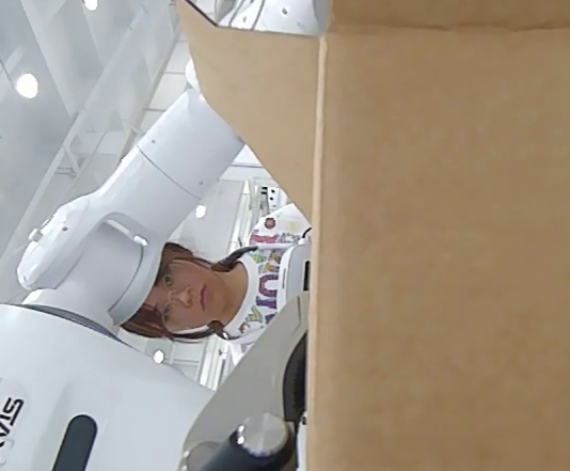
| the spot at pixel x=551, y=49 depth estimate | 9 centimeters |
| estimated 3D distance, the spot at pixel x=331, y=215 to the spot at pixel x=551, y=49 | 5 centimeters |
| nearest to cam (the spot at pixel x=138, y=188|the spot at pixel x=565, y=254) | the spot at pixel x=565, y=254 |
| depth reading for the spot at pixel x=509, y=184 | 8 centimeters |
| the spot at pixel x=331, y=215 z distance from camera | 8 centimeters |
